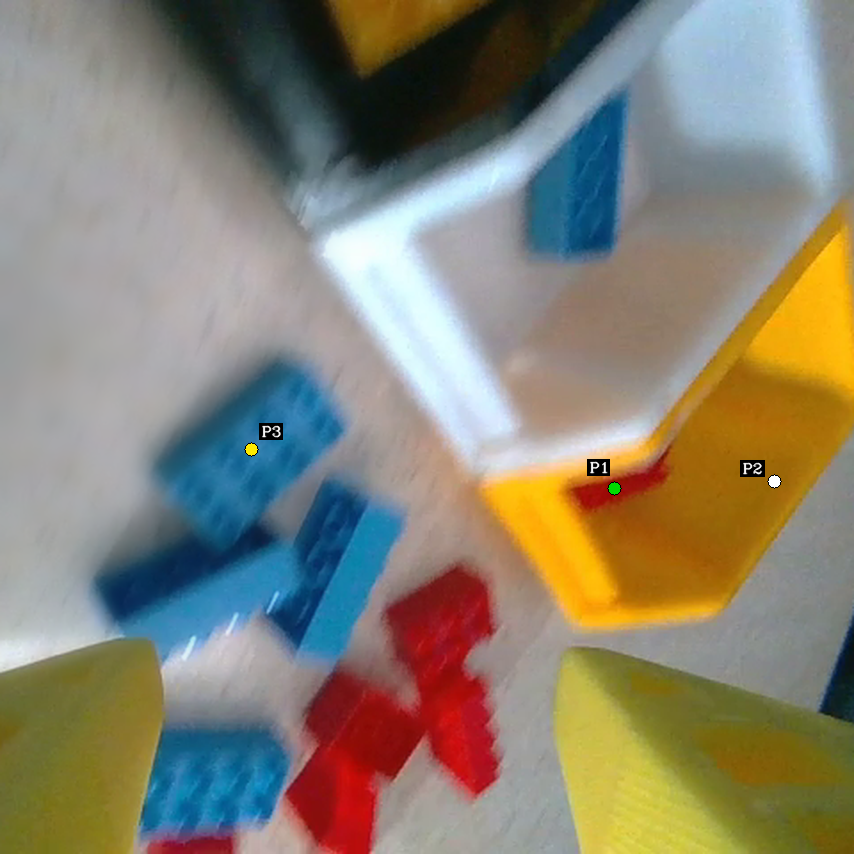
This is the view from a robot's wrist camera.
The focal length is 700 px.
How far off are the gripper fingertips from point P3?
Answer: roughly 142 mm
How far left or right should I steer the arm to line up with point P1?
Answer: 126 mm right
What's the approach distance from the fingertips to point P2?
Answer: roughly 218 mm
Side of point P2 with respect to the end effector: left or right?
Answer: right
